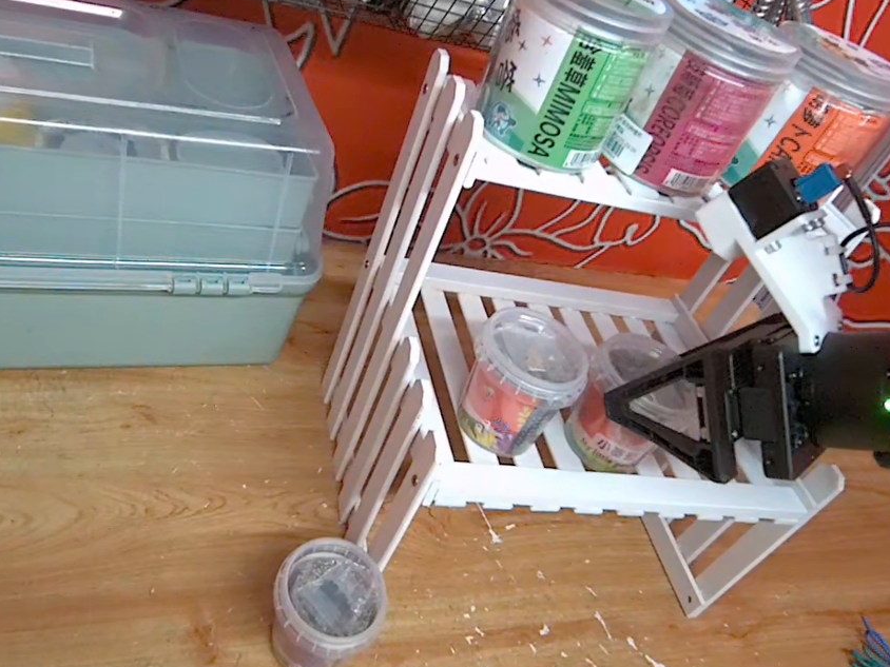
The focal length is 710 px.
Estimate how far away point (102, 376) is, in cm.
57.7
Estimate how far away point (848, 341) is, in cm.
33.8
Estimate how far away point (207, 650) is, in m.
0.451
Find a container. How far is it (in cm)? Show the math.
Position in the image: (584, 21)
Endpoints: (500, 31), (628, 95)
Size in the image = √((628 - 500)² + (95 - 31)²) = 143 px
Actual size ≈ 7.5 cm
Depth = focal length · actual size / size in the image = 710 · 7.5 / 143 = 37.2 cm
